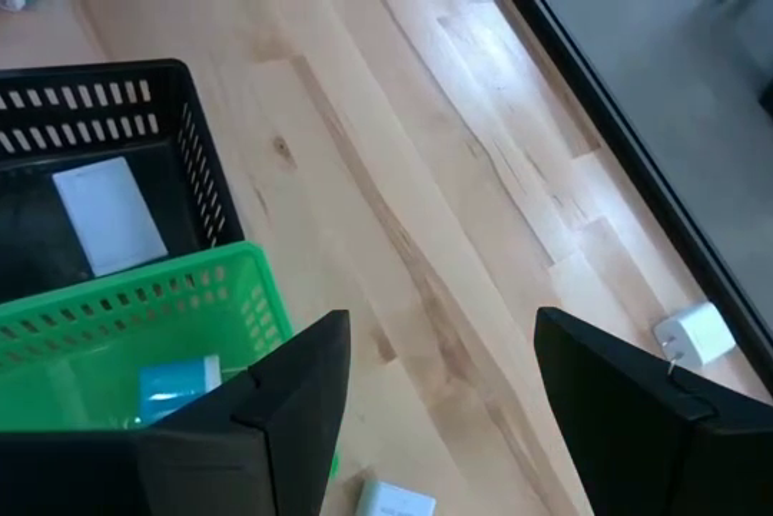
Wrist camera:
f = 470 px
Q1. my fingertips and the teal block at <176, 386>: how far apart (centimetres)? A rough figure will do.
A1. 16 cm

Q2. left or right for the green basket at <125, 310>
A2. left

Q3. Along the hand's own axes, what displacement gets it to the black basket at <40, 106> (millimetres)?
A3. 194 mm left, 45 mm up, 144 mm forward

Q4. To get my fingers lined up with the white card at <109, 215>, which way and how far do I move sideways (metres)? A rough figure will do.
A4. 0.17 m left

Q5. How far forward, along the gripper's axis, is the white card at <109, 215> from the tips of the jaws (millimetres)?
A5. 135 mm

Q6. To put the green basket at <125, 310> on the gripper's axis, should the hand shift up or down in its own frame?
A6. down

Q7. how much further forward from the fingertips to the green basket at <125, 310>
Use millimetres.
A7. 97 mm

